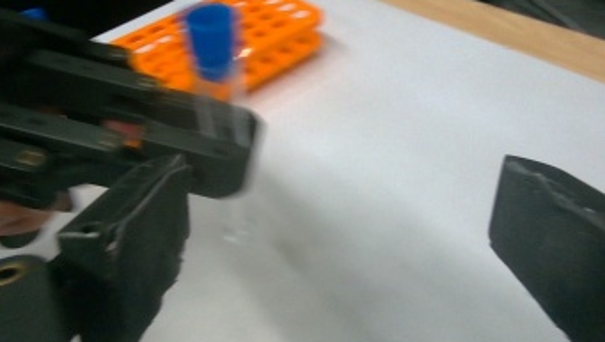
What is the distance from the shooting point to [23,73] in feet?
0.479

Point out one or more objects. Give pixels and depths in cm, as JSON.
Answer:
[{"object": "capped tube", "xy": [212, 34], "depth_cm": 10.3}]

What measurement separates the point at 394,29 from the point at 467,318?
0.305 metres

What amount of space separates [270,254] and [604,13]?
175.9 cm

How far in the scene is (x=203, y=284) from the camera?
0.826 ft

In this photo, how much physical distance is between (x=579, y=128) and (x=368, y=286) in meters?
0.209

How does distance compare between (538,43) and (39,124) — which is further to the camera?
(538,43)

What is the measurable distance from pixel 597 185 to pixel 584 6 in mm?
1631

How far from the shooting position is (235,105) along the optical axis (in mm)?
124

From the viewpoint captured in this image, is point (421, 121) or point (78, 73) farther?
point (421, 121)

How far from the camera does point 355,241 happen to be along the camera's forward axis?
257 millimetres

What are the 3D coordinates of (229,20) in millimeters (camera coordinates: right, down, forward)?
(-20, -42, 105)

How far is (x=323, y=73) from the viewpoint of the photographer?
37.8 centimetres

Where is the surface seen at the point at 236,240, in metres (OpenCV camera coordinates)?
(-0.046, 0.048, 0.270)

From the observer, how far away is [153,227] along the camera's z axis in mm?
74

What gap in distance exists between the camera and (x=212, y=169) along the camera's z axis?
13.3 centimetres

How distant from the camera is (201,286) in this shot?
0.251 metres

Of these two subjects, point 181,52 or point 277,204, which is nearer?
point 277,204
